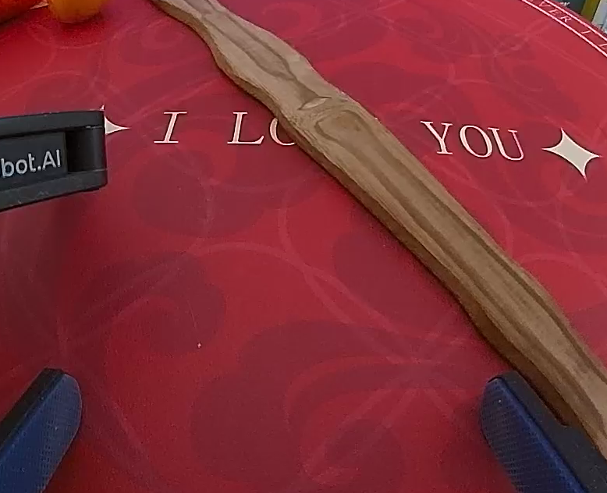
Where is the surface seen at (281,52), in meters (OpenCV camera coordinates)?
(-0.009, -0.080, 0.187)

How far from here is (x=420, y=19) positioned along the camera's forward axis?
23.0cm

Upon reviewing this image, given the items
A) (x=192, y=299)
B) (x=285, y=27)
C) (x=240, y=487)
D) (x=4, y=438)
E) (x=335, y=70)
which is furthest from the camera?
(x=285, y=27)

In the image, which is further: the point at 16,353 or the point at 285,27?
the point at 285,27

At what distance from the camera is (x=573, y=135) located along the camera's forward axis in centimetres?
18.1

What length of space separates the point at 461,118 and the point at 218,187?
0.329 feet

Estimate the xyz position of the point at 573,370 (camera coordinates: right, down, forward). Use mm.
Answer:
(72, 33, 111)

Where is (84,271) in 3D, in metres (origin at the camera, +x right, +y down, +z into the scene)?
(-0.065, 0.008, 0.132)

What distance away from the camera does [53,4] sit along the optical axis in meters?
0.206

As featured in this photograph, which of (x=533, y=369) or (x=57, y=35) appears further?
(x=57, y=35)

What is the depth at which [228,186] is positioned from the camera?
154mm

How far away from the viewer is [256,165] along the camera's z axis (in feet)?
0.524

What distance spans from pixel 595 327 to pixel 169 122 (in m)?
0.164

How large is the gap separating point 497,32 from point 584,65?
54 millimetres

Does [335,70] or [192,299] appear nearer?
[192,299]

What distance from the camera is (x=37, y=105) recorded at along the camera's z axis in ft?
0.585

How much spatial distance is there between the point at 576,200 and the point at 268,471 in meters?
0.140

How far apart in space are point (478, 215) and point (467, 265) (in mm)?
29

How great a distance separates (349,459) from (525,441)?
0.135ft

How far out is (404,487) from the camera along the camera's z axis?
10.2cm

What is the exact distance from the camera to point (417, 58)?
20.5 centimetres

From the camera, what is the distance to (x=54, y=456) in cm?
9.0

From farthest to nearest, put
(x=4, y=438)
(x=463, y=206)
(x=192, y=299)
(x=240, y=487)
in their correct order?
(x=463, y=206) > (x=192, y=299) > (x=240, y=487) > (x=4, y=438)
